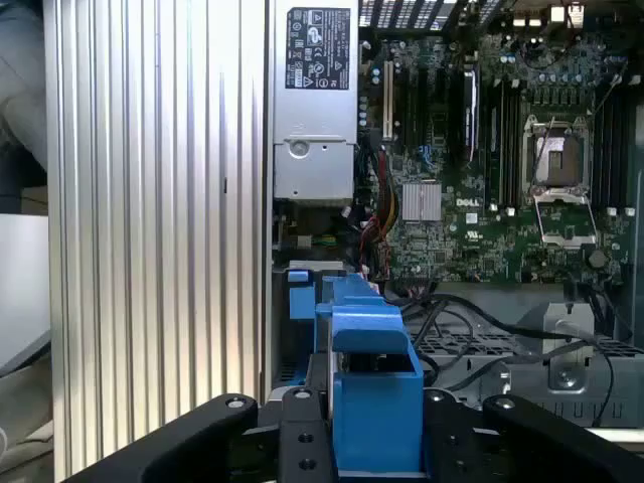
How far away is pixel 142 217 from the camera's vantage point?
474 mm

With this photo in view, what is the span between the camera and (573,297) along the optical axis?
0.468m

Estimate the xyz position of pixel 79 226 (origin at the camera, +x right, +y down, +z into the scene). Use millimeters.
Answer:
(-292, -24, 478)

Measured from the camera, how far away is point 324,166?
1.029ft

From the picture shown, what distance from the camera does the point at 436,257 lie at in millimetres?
460

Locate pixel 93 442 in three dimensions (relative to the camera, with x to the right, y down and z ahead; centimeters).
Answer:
(-27.9, 23.9, 48.1)

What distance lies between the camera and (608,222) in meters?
0.456

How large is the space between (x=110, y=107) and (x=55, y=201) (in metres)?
0.132

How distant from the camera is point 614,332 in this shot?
0.461 meters

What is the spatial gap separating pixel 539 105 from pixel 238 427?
48.9 centimetres

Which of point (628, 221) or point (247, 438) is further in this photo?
point (628, 221)

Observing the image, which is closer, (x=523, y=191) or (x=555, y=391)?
(x=555, y=391)

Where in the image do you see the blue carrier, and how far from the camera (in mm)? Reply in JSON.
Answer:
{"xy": [374, 387], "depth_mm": 95}

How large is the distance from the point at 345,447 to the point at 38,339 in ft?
1.890

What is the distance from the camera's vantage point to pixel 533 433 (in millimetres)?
88

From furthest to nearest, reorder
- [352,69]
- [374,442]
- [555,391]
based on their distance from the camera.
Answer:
1. [555,391]
2. [352,69]
3. [374,442]

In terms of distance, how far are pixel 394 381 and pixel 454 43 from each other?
459mm

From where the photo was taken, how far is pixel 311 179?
1.031ft
